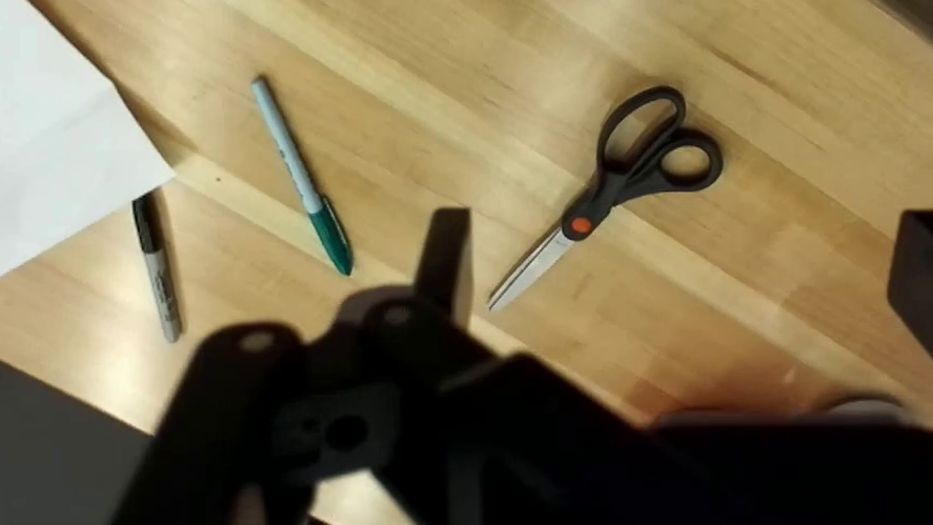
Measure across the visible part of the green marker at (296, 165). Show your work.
Physical size ≈ 13.8 cm
Endpoints: (253, 79), (351, 273)
Size in pixels = √((351 − 253)² + (273 − 79)²) = 217 px
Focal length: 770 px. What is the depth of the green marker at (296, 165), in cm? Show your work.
Distance = focal length × physical size / size in pixels = 770 × 13.8 / 217 = 49.0 cm
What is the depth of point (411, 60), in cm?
42.8
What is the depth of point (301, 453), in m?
0.110
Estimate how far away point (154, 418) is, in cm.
61.3
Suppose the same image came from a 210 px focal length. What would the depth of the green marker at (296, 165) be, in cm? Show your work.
Distance = focal length × physical size / size in pixels = 210 × 13.8 / 217 = 13.4 cm
